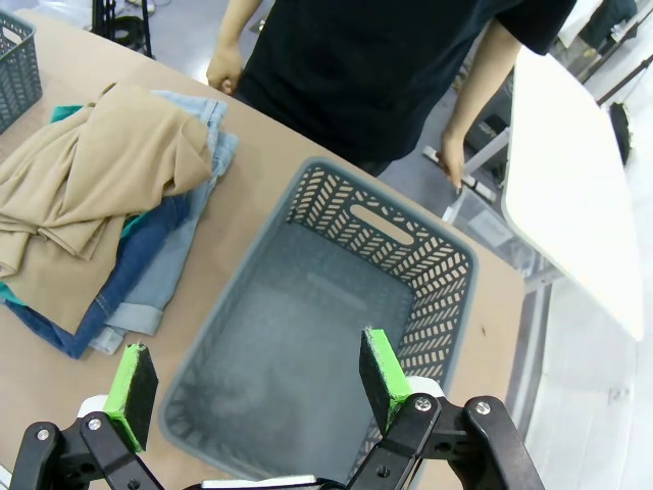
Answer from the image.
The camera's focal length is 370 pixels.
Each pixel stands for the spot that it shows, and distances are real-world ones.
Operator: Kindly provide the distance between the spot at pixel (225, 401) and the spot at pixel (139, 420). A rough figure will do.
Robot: 29 centimeters.
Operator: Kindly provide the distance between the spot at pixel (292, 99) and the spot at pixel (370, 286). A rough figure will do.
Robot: 35 centimeters.
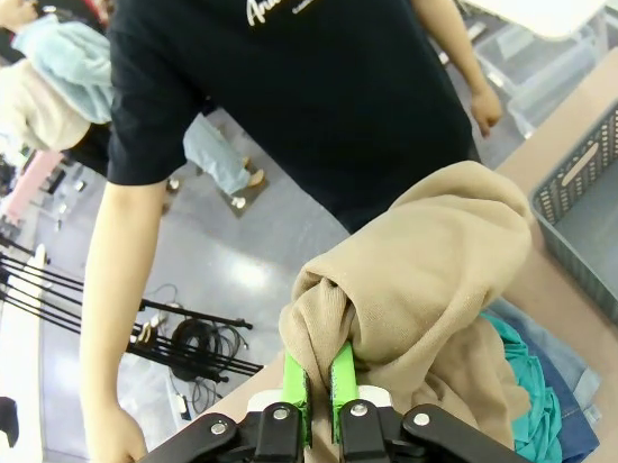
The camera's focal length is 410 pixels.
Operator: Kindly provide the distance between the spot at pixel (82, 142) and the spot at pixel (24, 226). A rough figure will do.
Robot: 327 centimeters.
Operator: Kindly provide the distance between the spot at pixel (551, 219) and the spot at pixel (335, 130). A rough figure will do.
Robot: 33 centimeters.
